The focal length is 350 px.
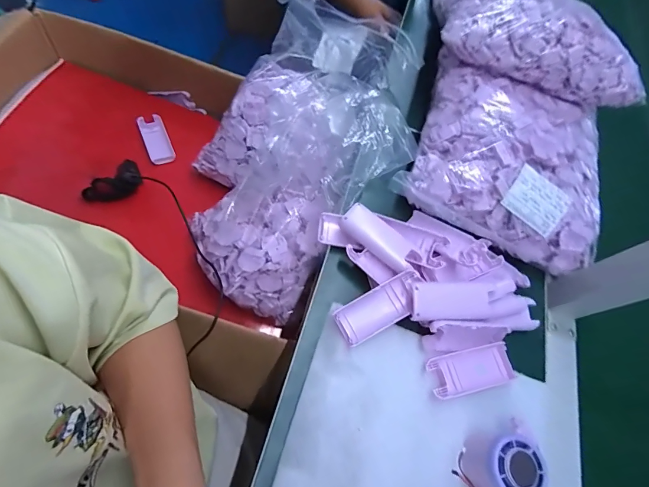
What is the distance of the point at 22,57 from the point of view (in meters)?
0.63

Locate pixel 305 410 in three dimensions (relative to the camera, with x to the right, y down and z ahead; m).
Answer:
(-0.020, 0.172, 0.363)

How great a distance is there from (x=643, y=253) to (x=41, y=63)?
97.1cm

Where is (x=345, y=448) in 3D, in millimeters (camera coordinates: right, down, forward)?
(21, 204, 352)

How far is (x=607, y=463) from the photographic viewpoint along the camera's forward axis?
86.8 cm

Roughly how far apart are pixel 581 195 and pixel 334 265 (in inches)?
13.09

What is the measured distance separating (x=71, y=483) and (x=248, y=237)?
1.124 ft

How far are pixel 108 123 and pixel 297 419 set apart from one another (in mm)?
624

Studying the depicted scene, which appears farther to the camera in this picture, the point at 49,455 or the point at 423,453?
the point at 423,453

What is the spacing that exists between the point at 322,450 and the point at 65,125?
2.287 ft

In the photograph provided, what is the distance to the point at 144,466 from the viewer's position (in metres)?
0.24

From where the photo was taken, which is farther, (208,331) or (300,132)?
(300,132)

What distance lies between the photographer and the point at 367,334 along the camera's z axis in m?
0.39

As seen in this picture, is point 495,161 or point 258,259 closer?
point 495,161

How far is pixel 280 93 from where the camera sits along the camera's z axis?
1.900 feet

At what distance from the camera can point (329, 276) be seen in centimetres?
44.9

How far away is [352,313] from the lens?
1.284 ft

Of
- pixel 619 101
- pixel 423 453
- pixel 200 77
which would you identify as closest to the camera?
pixel 423 453

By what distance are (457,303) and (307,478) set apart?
233 mm

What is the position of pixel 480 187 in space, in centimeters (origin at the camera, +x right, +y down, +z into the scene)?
(18.9, -6.8, 42.7)

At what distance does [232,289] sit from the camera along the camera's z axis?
51.5cm

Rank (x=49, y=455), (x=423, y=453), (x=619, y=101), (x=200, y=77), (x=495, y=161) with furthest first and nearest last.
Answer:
(x=200, y=77) > (x=619, y=101) > (x=495, y=161) > (x=423, y=453) > (x=49, y=455)

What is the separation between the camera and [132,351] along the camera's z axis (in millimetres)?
291
